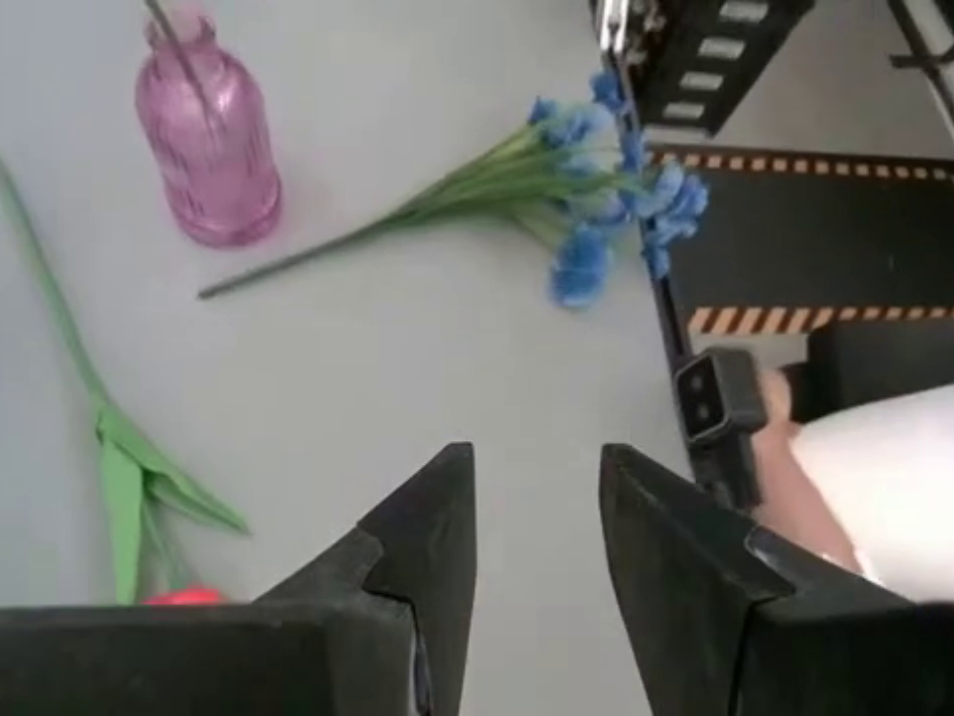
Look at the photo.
The three-part move needed to put the fingertips on the blue sprig near 603,183 is six centimetres to the right, two centimetres up and thirty-one centimetres forward.
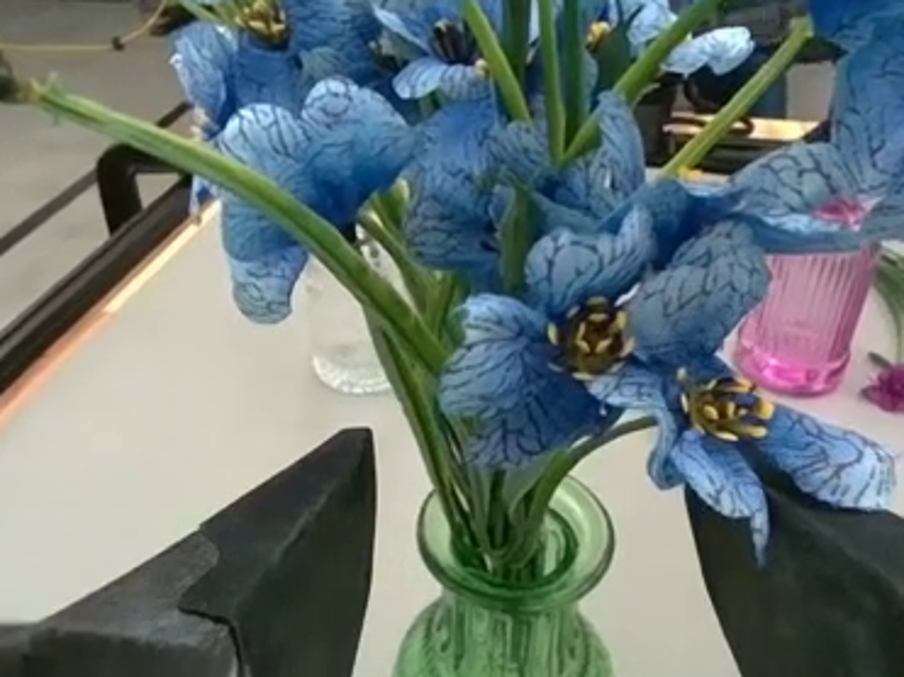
The three-part move needed to put the fingertips on the blue veined fabric-like petals near 578,303 is zero centimetres to the right, three centimetres up and one centimetre back.
